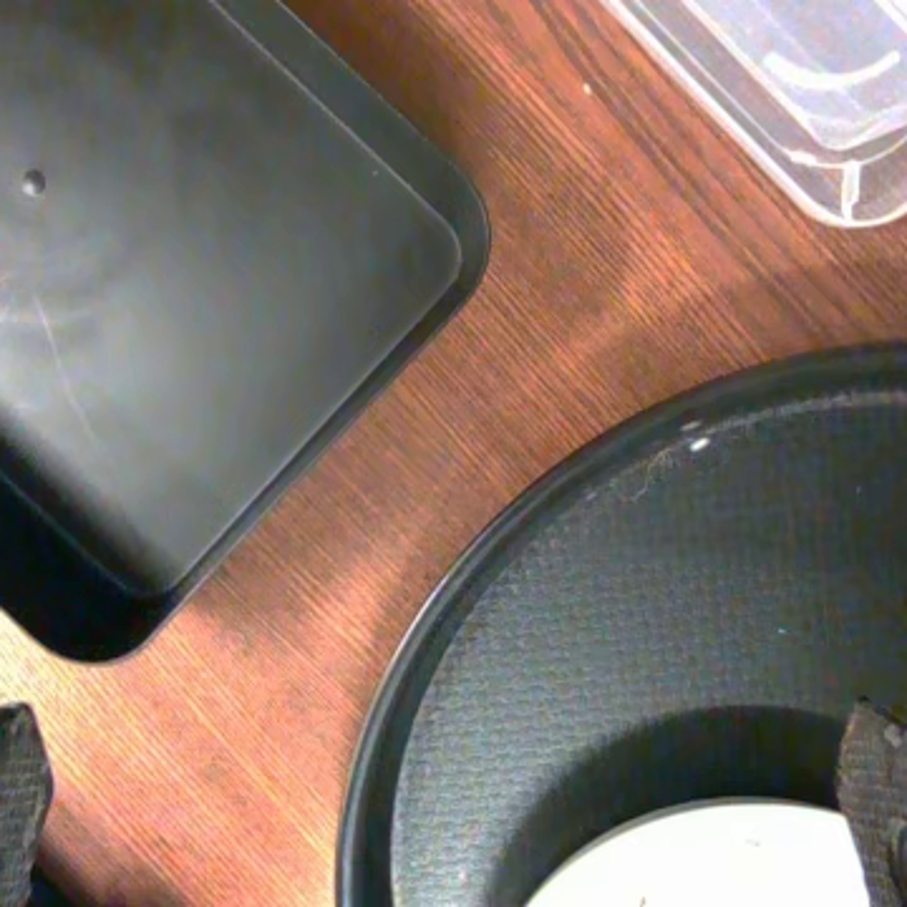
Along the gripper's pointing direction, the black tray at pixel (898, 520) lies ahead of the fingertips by 6.2 inches.
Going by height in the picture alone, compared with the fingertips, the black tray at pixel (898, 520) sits higher.
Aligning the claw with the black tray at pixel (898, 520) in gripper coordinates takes 5.7 inches to the right and 2.5 inches down.
